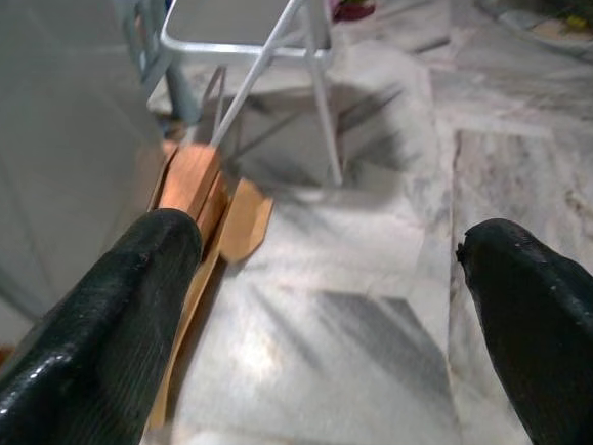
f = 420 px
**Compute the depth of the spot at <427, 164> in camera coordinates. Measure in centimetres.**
115.9 cm.

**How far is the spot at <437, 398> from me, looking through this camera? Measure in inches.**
31.2 in.

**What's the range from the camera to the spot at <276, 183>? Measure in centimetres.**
111.5 cm.

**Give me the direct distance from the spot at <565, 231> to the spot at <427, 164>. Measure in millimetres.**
376 mm.

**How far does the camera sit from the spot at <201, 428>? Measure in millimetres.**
761 mm.

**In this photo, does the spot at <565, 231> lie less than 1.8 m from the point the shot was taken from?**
Yes.

